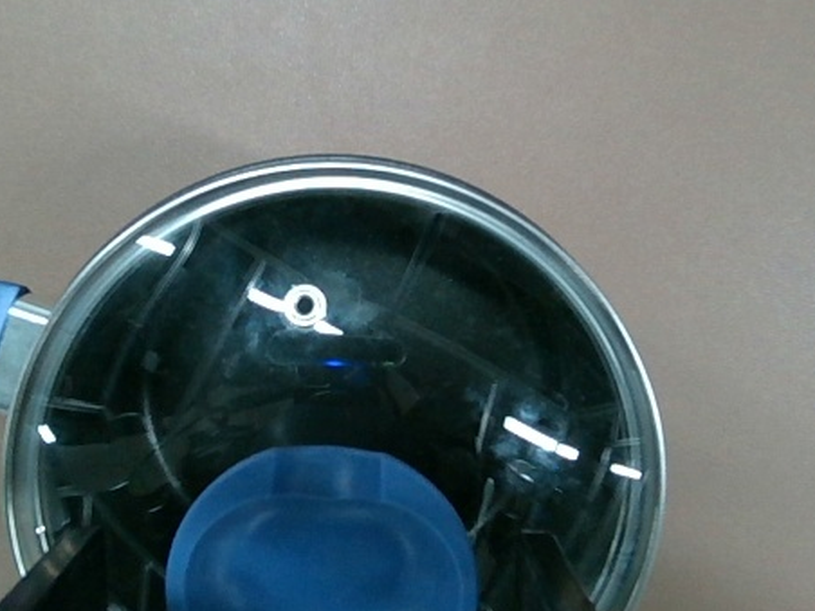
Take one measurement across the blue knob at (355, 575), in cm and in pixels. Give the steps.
Physical size ~ 6.0 cm
Endpoints: (166, 575), (476, 575)
Apparent size = 476 - 166 = 310 px
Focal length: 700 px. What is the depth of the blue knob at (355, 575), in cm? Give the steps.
Depth = focal length * physical size / apparent size = 700 * 6.0 / 310 = 13.5 cm
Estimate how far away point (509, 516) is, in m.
0.172
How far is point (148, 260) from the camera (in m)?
0.171
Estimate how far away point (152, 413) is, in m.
0.175
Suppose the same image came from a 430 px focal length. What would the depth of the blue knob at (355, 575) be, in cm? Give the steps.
Depth = focal length * physical size / apparent size = 430 * 6.0 / 310 = 8.3 cm
